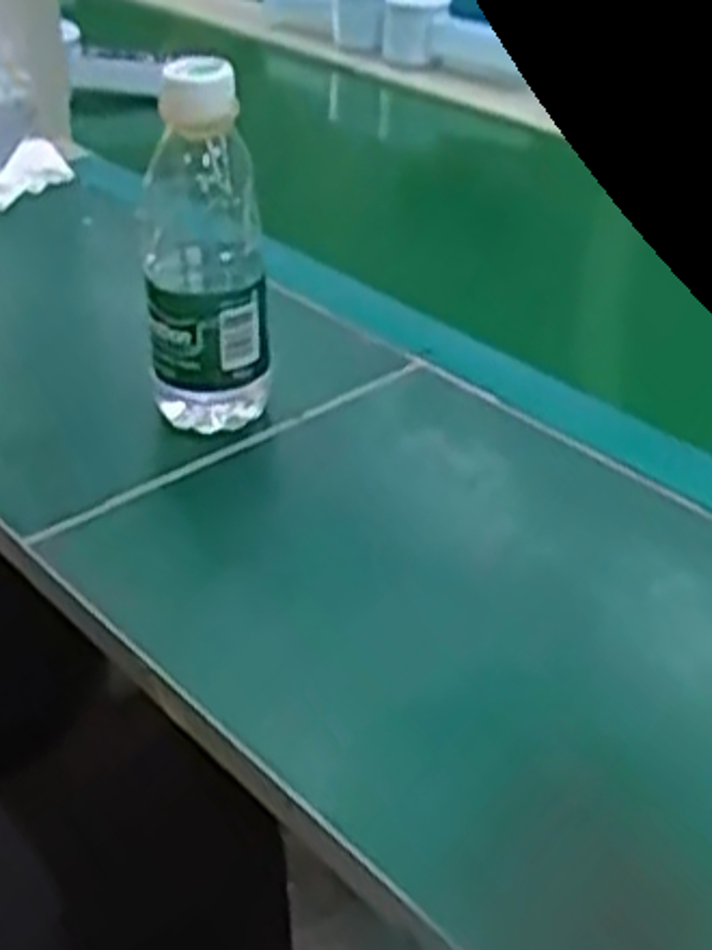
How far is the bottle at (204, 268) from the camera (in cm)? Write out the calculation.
Endpoints: (185, 55), (217, 433)
True size ≈ 18.8 cm
Size in pixels = sqrt((217 - 185)^2 + (433 - 55)^2) = 379 px
Focal length ≈ 1340 px
Distance from the camera = focal length * true size / size in pixels = 1340 * 18.8 / 379 = 66.5 cm
